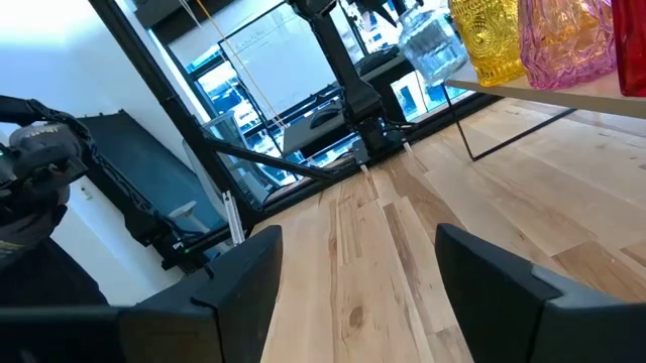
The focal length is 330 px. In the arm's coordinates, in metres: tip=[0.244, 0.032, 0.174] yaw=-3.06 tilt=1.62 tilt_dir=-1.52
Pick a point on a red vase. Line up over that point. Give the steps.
Red vase: pixel (627, 18)
Where the gripper would land: below the image
Gap right in the image ≈ 0.162 m
Gap up in the image ≈ 0.084 m
Image right, in the arm's axes = (cos(yaw), sin(yaw)) = (cos(-3.06), sin(-3.06)) = (-0.997, -0.082)
Image up, in the arm's axes = (-sin(yaw), cos(yaw)) = (0.082, -0.997)
Move = gap right × image right + gap up × image up = 0.162 × (-0.997, -0.082) + 0.084 × (0.082, -0.997) = (-0.155, -0.097) m
Goal = tip + move = (0.244, 0.032) + (-0.155, -0.097) = (0.089, -0.065) m
Distance to move = √((-0.155)² + (-0.097)²) = 0.183 m
Lined up to begin with (within 0.02 m)? 0.183 ≥ 0.02, so no
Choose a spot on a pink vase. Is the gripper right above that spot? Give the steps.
Pink vase: pixel (568, 55)
Where the gripper would land: below the image
Gap right in the image ≈ 0.170 m
Gap up in the image ≈ 0.145 m
Image right, in the arm's axes = (cos(yaw), sin(yaw)) = (cos(-3.06), sin(-3.06)) = (-0.997, -0.082)
Image up, in the arm's axes = (-sin(yaw), cos(yaw)) = (0.082, -0.997)
Move = gap right × image right + gap up × image up = 0.170 × (-0.997, -0.082) + 0.145 × (0.082, -0.997) = (-0.158, -0.159) m
Goal = tip + move = (0.244, 0.032) + (-0.158, -0.159) = (0.086, -0.127) m
Distance to move = √((-0.158)² + (-0.159)²) = 0.224 m
Lined up (within 0.02 m)? 0.224 ≥ 0.02, so no
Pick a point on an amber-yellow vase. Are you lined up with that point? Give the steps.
Amber-yellow vase: pixel (486, 18)
Where the gripper would land: below the image
Gap right in the image ≈ 0.174 m
Gap up in the image ≈ 0.245 m
Image right, in the arm's axes = (cos(yaw), sin(yaw)) = (cos(-3.06), sin(-3.06)) = (-0.997, -0.082)
Image up, in the arm's axes = (-sin(yaw), cos(yaw)) = (0.082, -0.997)
Move = gap right × image right + gap up × image up = 0.174 × (-0.997, -0.082) + 0.245 × (0.082, -0.997) = (-0.153, -0.259) m
Goal = tip + move = (0.244, 0.032) + (-0.153, -0.259) = (0.091, -0.227) m
Distance to move = √((-0.153)² + (-0.259)²) = 0.301 m
Lined up (within 0.02 m)? 0.301 ≥ 0.02, so no
